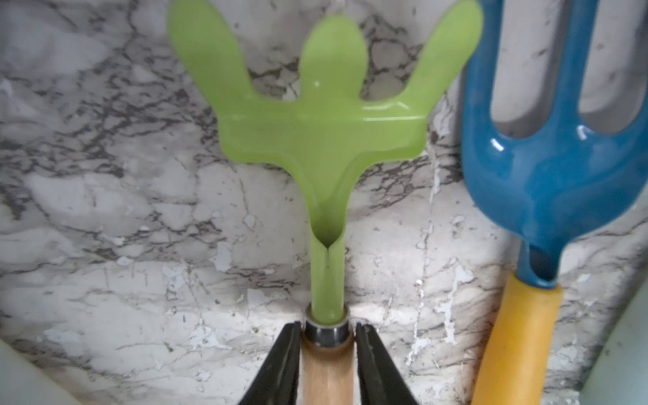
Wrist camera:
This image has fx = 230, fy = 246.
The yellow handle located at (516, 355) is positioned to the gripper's right.
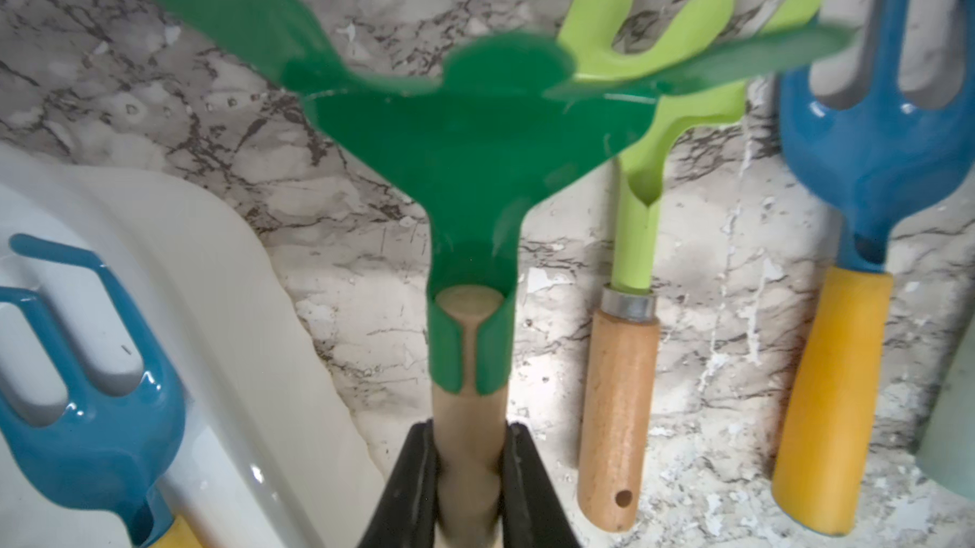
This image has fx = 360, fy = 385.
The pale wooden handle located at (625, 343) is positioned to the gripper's right.
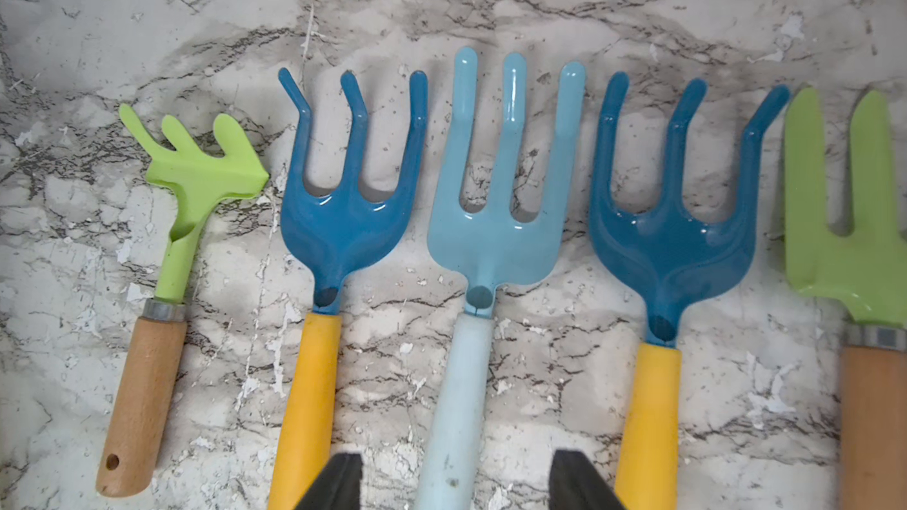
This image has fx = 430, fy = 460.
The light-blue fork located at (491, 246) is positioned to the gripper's right.
